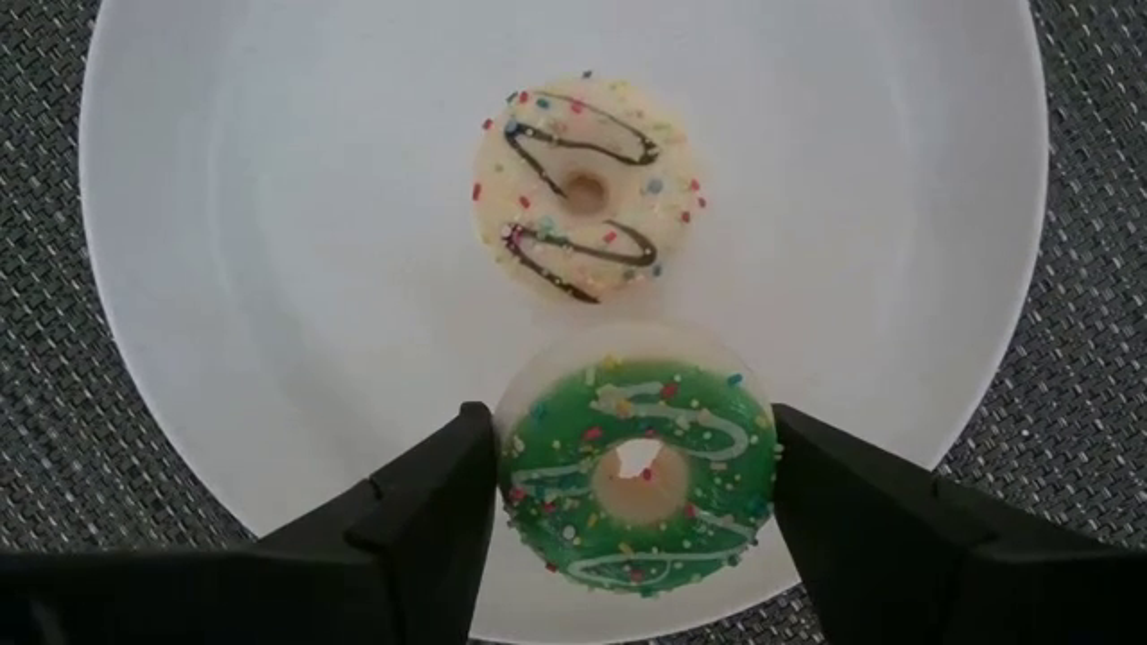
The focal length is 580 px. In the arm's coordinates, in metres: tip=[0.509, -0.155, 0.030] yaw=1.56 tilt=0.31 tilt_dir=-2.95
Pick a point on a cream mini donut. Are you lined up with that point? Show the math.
Cream mini donut: at (586, 185)
Spot straight below the gripper: (635, 426)
Gap right in the image: about -0.011 m
Gap up in the image: about 0.047 m
Image right, in the arm's axes = (cos(yaw), sin(yaw)) = (cos(1.56), sin(1.56)) = (0.011, 1.000)
Image up, in the arm's axes = (-sin(yaw), cos(yaw)) = (-1.000, 0.011)
Move = gap right * image right + gap up * image up = -0.011 * (0.011, 1.000) + 0.047 * (-1.000, 0.011) = (-0.047, -0.010) m
Target = tip + move = (0.509, -0.155) + (-0.047, -0.010) = (0.462, -0.165) m
Distance to move = sqrt((-0.047)^2 + (-0.010)^2) = 0.048 m
Lined up (within 0.02 m)? 0.048 >= 0.02, so no
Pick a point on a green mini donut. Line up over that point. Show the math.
Green mini donut: at (635, 531)
Spot straight below the gripper: (635, 426)
Gap right in the image: about -0.001 m
Gap up in the image: about -0.014 m
Image right, in the arm's axes = (cos(yaw), sin(yaw)) = (cos(1.56), sin(1.56)) = (0.011, 1.000)
Image up, in the arm's axes = (-sin(yaw), cos(yaw)) = (-1.000, 0.011)
Move = gap right * image right + gap up * image up = -0.001 * (0.011, 1.000) + (-0.014) * (-1.000, 0.011) = (0.014, -0.001) m
Target = tip + move = (0.509, -0.155) + (0.014, -0.001) = (0.523, -0.156) m
Distance to move = sqrt(0.014^2 + (-0.001)^2) = 0.014 m
Lined up already (within 0.02 m)? 0.014 < 0.02, so yes
